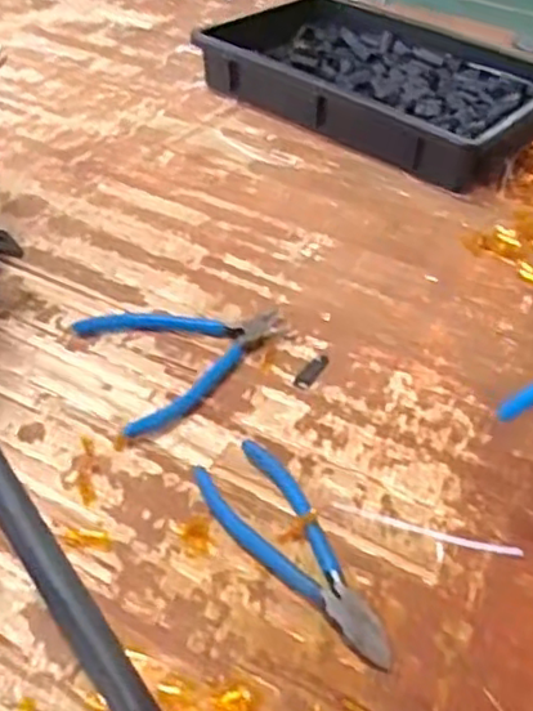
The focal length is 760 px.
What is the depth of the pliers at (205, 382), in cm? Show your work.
Edge pixels: (69, 327), (278, 327)
Actual size parallel to the image plane ≈ 14.7 cm
Apparent size = 278 - 69 = 209 px
Depth = focal length * actual size / apparent size = 760 * 14.7 / 209 = 53.5 cm
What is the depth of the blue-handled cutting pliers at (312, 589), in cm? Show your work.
Edge pixels: (196, 467), (389, 668)
Actual size parallel to the image plane ≈ 15.6 cm
Apparent size = sqrt((389 - 196)^2 + (668 - 467)^2) = 279 px
Depth = focal length * actual size / apparent size = 760 * 15.6 / 279 = 42.5 cm
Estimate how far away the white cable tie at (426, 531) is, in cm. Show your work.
Edge pixels: (330, 506), (523, 556)
Actual size parallel to the image plane ≈ 11.5 cm
Apparent size = sqrt((523 - 330)^2 + (556 - 506)^2) = 199 px
Depth = focal length * actual size / apparent size = 760 * 11.5 / 199 = 43.9 cm
